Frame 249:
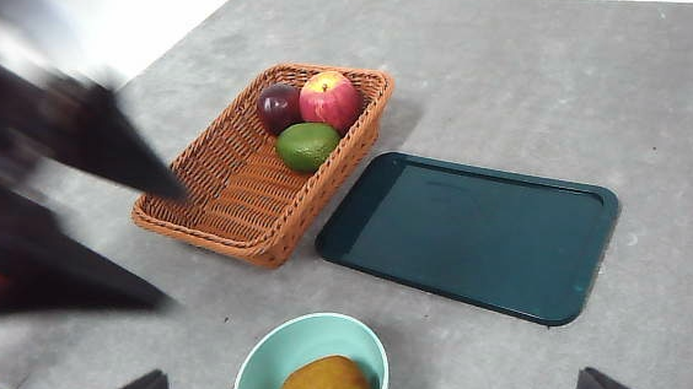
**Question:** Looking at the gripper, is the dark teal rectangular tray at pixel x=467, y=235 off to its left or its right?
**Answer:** To bring the tool in line with the dark teal rectangular tray at pixel x=467, y=235, nudge it right.

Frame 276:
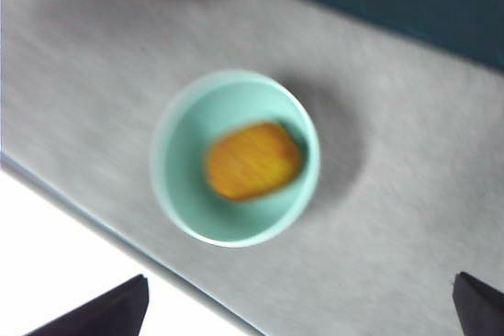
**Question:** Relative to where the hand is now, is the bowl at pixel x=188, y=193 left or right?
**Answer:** To grasp the bowl at pixel x=188, y=193, the jaws have to slide left.

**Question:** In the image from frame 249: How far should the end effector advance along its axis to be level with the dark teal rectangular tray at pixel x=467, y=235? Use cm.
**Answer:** Along where the gripper points, the separation between its tips and the dark teal rectangular tray at pixel x=467, y=235 is 40.3 cm.

